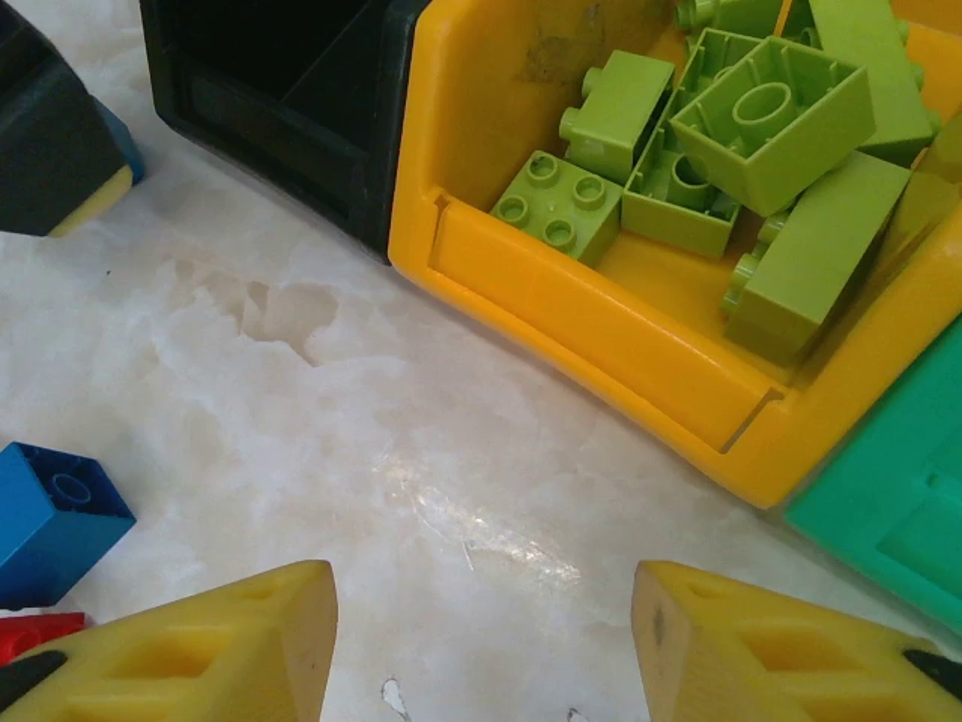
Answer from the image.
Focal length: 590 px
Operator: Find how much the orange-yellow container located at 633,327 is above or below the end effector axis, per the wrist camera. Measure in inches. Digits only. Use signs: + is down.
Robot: -0.9
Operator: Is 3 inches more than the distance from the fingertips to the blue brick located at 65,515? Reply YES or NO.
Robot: NO
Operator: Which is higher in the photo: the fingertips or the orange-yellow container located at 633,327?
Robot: the orange-yellow container located at 633,327
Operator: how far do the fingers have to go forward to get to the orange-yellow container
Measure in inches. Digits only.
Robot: 2.2
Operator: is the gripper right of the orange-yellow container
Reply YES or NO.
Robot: NO
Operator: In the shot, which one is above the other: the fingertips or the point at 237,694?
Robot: the fingertips
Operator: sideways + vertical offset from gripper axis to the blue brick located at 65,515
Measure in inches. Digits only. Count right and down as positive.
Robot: -4.8, 1.6
